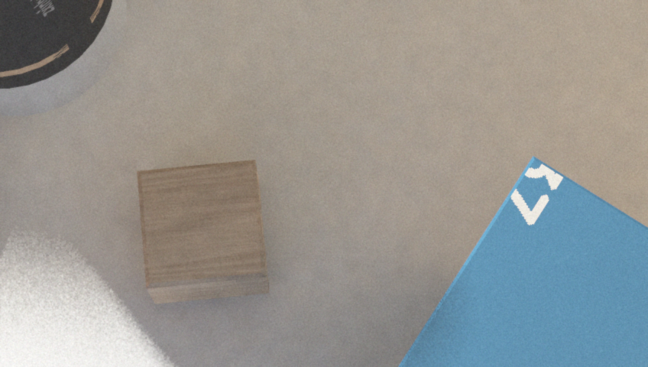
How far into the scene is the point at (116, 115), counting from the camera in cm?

73.2cm

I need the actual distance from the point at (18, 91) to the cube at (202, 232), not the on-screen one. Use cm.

8.0cm

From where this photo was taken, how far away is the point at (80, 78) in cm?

71.6cm

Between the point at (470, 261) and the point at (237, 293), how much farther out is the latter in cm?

19.0cm

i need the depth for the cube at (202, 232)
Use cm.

68.4cm

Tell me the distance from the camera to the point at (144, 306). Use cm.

71.9cm

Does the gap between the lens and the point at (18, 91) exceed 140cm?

no

